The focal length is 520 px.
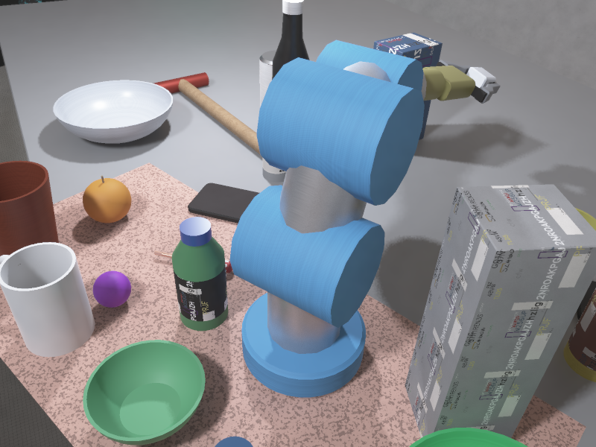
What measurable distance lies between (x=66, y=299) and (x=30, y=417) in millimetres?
1142

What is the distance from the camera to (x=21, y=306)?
1.571 ft

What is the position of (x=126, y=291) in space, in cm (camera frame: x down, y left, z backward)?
(7.4, 18.6, -56.5)

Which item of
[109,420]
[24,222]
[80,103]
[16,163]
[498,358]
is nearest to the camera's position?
[498,358]

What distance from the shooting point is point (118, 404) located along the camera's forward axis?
476 millimetres

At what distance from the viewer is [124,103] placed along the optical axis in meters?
0.953

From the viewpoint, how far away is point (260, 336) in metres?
0.508

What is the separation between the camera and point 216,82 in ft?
3.586

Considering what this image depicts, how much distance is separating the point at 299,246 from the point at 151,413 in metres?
0.210

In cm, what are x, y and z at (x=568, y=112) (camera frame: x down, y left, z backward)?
(-21.9, -53.6, -103.4)

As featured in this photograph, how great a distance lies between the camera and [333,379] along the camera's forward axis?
48.4 cm

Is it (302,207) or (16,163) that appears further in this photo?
(16,163)

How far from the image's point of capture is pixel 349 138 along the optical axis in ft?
1.231

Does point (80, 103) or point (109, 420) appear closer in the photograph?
point (109, 420)

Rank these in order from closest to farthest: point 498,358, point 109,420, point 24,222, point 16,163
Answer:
point 498,358 < point 109,420 < point 24,222 < point 16,163

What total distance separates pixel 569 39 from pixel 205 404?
2.639 metres

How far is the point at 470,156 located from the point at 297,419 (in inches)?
22.64

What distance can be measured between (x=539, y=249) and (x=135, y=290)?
441 millimetres

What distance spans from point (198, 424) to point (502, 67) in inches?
42.98

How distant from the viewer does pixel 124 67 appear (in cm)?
114.1

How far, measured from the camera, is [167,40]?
1.290 m

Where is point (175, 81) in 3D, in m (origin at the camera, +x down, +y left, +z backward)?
(-0.279, 0.241, -1.026)
